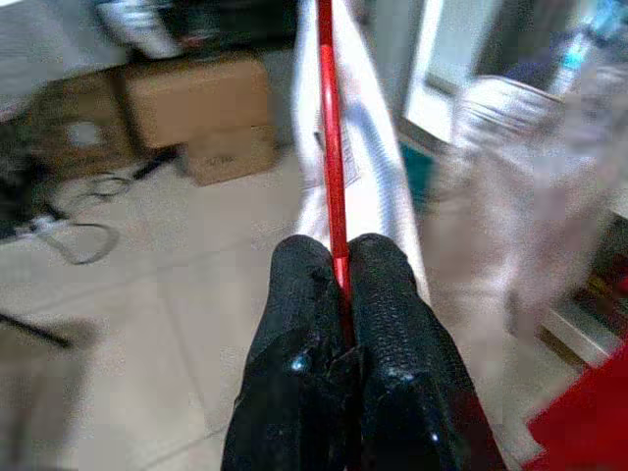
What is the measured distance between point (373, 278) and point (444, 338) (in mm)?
18

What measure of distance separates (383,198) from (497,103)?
0.769ft

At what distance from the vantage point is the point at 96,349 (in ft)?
3.261

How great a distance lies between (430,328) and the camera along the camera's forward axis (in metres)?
0.066

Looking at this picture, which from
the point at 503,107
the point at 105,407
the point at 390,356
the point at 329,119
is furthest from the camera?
the point at 105,407

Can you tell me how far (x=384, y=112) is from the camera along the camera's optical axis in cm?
12.8

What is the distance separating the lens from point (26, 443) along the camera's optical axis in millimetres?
846

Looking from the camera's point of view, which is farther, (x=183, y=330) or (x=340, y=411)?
(x=183, y=330)

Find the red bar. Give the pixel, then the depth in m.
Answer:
(333,147), 0.114 m

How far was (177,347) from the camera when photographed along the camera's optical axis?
1.000 meters

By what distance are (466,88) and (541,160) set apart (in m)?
0.091

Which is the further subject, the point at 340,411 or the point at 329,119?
the point at 329,119

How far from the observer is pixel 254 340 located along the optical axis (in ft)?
0.222

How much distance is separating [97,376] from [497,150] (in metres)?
0.995

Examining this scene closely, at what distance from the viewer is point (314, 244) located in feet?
0.298

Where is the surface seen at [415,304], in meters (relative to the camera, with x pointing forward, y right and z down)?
(0.071, 0.018, 0.013)

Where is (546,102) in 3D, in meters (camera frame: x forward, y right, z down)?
(0.296, 0.171, -0.096)

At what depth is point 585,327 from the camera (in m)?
0.908
